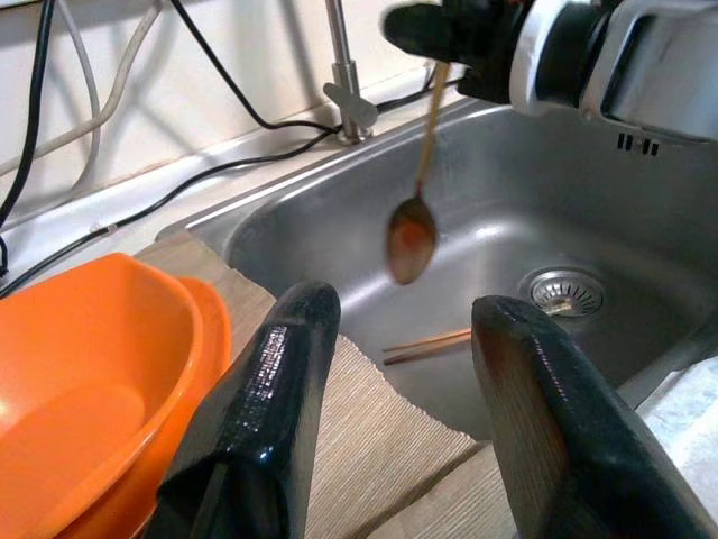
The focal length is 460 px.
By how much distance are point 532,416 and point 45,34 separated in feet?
1.44

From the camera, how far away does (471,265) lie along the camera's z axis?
0.63 m

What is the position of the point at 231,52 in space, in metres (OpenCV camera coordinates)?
(-0.145, -0.242, 0.498)

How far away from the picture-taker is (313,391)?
74 millimetres

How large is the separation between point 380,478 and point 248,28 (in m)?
0.48

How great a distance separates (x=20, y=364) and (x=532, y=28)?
0.33 metres

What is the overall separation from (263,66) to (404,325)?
34.4cm

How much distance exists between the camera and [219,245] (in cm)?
42.2

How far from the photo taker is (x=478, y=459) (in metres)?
0.21

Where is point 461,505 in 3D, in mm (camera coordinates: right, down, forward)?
(41, 97, 193)

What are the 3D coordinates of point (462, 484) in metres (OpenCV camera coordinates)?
(0.043, 0.091, 0.200)

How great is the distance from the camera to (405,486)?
0.675ft

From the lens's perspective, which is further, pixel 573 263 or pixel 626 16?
pixel 573 263

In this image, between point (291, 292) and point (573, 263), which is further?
point (573, 263)

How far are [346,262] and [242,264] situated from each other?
16.2 centimetres

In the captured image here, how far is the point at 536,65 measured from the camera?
0.650 ft

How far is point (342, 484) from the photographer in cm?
21.1

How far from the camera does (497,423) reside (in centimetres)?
8.8

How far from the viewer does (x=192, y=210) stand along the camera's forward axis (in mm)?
484

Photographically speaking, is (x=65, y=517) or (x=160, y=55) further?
(x=160, y=55)

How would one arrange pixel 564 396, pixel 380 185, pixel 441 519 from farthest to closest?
pixel 380 185
pixel 441 519
pixel 564 396

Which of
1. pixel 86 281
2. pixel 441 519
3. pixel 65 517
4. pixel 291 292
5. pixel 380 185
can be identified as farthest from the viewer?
pixel 380 185

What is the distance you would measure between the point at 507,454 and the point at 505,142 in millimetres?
587
